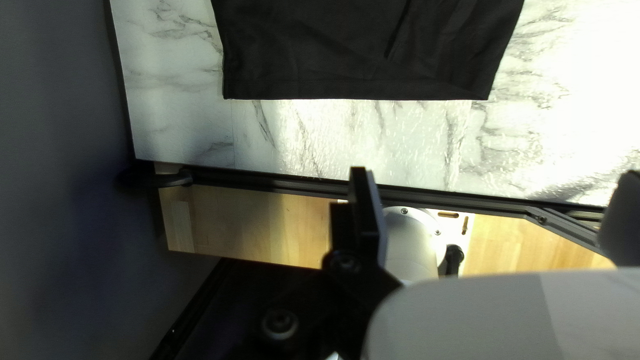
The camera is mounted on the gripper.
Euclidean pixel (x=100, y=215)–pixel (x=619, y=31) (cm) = 67.4
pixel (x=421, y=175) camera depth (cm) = 55.3
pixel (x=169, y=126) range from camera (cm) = 59.3
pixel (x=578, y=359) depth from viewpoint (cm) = 6.2
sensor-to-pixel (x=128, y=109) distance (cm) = 59.3
